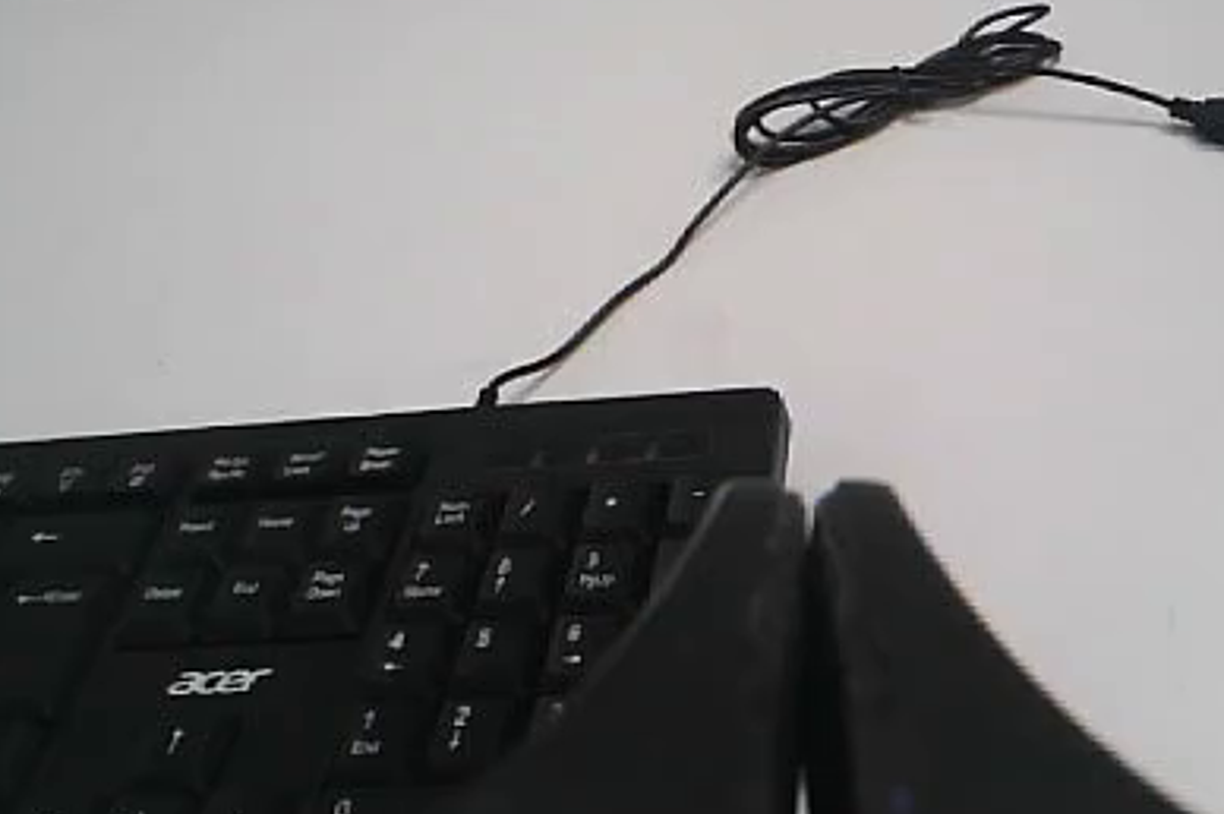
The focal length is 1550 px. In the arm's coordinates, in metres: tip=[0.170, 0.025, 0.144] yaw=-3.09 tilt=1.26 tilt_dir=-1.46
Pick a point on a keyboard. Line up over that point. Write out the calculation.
Keyboard: pixel (219, 632)
Going straight down, the gripper lands: below the picture
Offset right in the picture ≈ -0.151 m
Offset up in the picture ≈ 0.140 m
Picture right, in the arm's axes = (cos(yaw), sin(yaw)) = (cos(-3.09), sin(-3.09)) = (-0.999, -0.052)
Picture up, in the arm's axes = (-sin(yaw), cos(yaw)) = (0.052, -0.999)
Move = offset right × picture right + offset up × picture up = -0.151 × (-0.999, -0.052) + 0.140 × (0.052, -0.999) = (0.158, -0.132) m
Target = tip + move = (0.170, 0.025) + (0.158, -0.132) = (0.328, -0.107) m
Length of the move = √(0.158² + (-0.132)²) = 0.206 m
Already lined up (within 0.02 m)? 0.206 ≥ 0.02, so no
